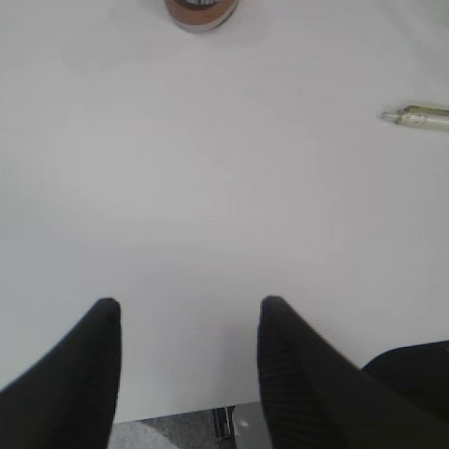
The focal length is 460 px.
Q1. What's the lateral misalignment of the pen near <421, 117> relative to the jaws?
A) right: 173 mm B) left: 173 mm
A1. A

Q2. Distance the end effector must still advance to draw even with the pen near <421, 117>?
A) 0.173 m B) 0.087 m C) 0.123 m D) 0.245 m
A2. D

